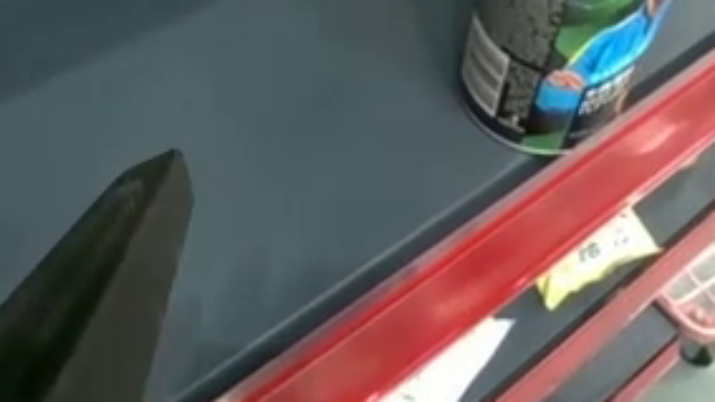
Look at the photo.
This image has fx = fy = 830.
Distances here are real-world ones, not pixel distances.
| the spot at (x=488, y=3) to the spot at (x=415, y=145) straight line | 0.059 m |
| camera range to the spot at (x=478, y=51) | 0.296 m |
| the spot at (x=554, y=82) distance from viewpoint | 0.280 m |
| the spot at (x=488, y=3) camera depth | 0.280 m |
